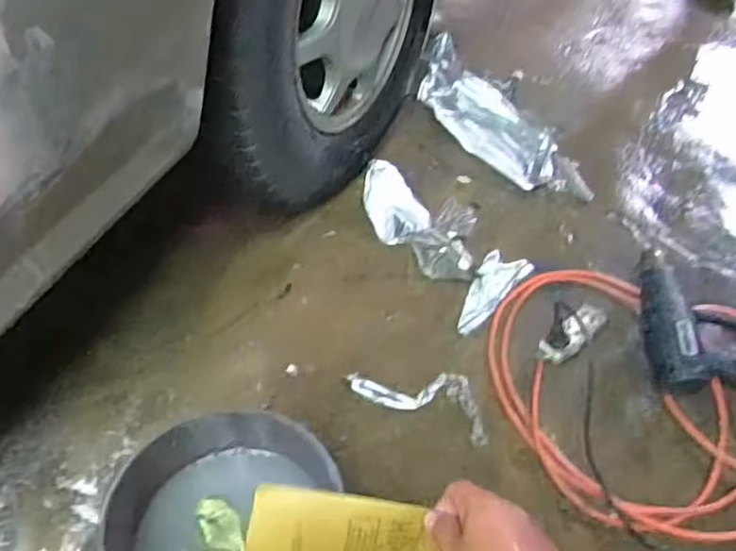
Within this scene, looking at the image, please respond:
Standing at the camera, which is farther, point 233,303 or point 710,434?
point 233,303

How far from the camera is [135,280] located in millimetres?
1024

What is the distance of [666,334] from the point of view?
960 mm

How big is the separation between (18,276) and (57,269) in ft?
0.147

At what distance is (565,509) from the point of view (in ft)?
2.827

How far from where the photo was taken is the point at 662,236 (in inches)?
42.95

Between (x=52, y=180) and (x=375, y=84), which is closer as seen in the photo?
(x=52, y=180)

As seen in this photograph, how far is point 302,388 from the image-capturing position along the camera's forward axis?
3.251ft

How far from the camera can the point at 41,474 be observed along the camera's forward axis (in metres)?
0.897

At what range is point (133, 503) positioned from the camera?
669mm

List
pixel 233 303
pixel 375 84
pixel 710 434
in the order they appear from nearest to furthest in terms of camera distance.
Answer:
pixel 710 434, pixel 233 303, pixel 375 84

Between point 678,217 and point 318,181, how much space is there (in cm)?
61.4

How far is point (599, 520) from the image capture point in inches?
32.97

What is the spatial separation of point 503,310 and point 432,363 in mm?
146

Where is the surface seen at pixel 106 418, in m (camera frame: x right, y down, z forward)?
(-0.371, 0.203, 0.946)

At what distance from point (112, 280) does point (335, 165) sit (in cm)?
40.1

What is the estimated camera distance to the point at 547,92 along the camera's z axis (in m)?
1.424

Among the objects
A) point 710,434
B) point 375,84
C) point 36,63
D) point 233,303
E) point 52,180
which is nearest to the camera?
point 36,63

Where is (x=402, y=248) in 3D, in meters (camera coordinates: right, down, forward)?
(0.059, -0.046, 1.137)

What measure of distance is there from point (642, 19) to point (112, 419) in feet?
4.844

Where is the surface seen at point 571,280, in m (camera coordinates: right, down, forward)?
(0.322, 0.008, 1.058)

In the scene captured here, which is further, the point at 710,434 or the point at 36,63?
the point at 710,434

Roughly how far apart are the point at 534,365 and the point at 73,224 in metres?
0.661
